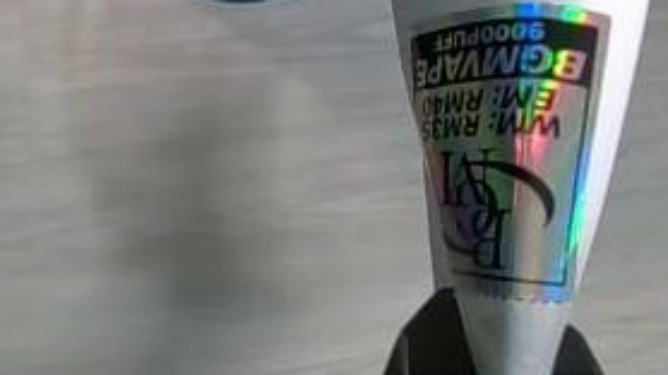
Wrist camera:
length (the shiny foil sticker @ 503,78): 0.8 in
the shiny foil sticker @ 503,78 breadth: 0.5 in
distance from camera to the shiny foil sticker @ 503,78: 2.8 in
